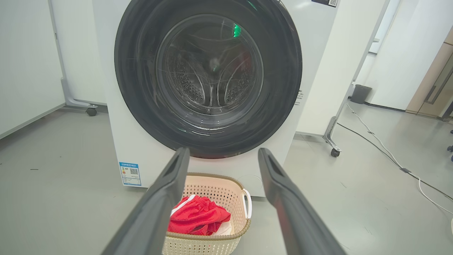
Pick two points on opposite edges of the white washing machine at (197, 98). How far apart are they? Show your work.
True span ≈ 55.6 cm
Edge pixels: (106, 98), (306, 98)
Span in the image = 306 − 106 = 200 px
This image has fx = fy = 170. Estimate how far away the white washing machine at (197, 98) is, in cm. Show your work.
Distance from the camera = focal length × true span ÷ span in the image = 170 × 55.6 ÷ 200 = 47.3 cm
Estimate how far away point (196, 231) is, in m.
0.447
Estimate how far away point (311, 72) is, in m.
0.457
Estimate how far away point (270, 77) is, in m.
0.439
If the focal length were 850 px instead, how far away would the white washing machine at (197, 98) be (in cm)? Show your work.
Distance from the camera = focal length × true span ÷ span in the image = 850 × 55.6 ÷ 200 = 236.3 cm
